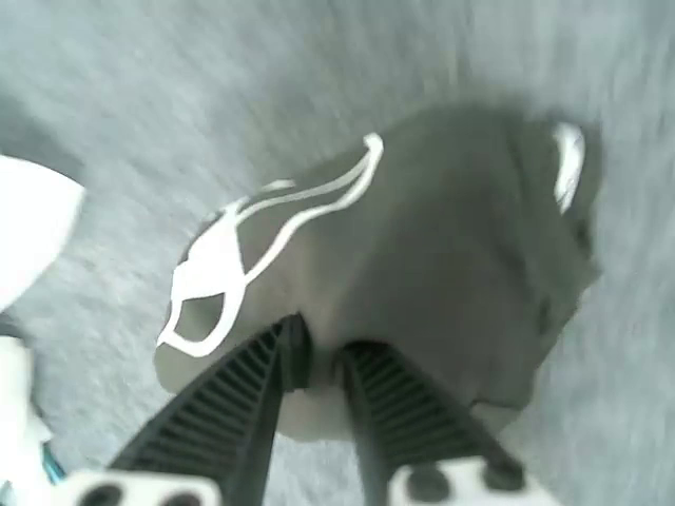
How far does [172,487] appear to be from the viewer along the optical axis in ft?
0.24

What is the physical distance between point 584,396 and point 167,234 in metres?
0.23

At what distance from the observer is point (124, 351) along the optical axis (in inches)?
10.01

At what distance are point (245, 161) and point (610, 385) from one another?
8.34 inches

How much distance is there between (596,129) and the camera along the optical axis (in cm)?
21.4

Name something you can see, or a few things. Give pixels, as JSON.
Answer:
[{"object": "dark shirt", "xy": [443, 264]}]

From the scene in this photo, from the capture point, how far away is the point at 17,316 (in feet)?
0.83

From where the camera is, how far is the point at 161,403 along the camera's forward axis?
0.26 metres

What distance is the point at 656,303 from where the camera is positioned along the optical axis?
0.23 m

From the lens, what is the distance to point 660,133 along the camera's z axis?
0.21 metres

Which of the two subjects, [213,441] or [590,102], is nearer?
[213,441]

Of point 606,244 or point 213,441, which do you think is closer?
point 213,441

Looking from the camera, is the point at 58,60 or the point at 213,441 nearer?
the point at 213,441

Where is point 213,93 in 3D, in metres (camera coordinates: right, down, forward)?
(-0.057, -0.075, 0.222)

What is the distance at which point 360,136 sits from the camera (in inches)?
8.69

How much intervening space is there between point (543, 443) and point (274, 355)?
19.7cm

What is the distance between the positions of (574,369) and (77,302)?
25.7 centimetres

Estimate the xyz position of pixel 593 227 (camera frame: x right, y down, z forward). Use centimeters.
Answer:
(12.0, -1.2, 22.3)
